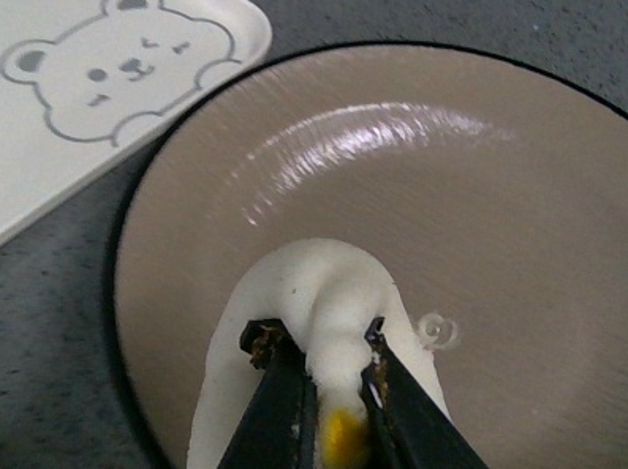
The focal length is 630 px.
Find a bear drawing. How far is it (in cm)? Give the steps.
Pixel: (117, 62)
Opposite edges: (44, 107), (202, 20)
Span in pixels = sqrt((202 - 44)**2 + (107 - 20)**2) = 180 px
Actual span ~ 10.1 cm
Distance = focal length * actual span / span in pixels = 630 * 10.1 / 180 = 35.4 cm
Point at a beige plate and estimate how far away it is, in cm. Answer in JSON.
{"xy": [521, 243], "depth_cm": 24.8}
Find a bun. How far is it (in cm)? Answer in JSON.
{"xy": [307, 308], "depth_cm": 9.0}
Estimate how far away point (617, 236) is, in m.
0.237
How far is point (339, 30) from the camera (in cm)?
34.7
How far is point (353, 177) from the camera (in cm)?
26.2
